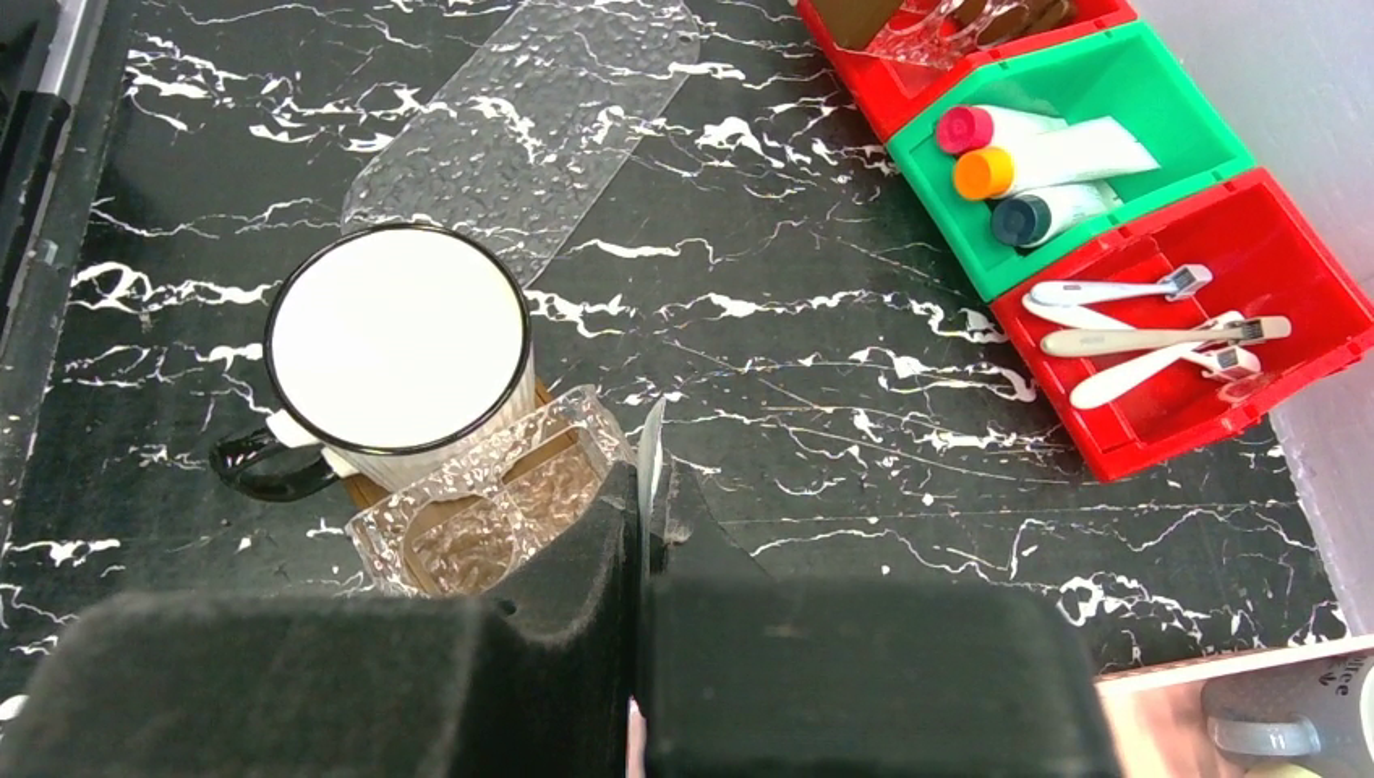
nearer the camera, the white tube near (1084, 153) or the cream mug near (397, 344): the cream mug
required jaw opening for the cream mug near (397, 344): 0.09 m
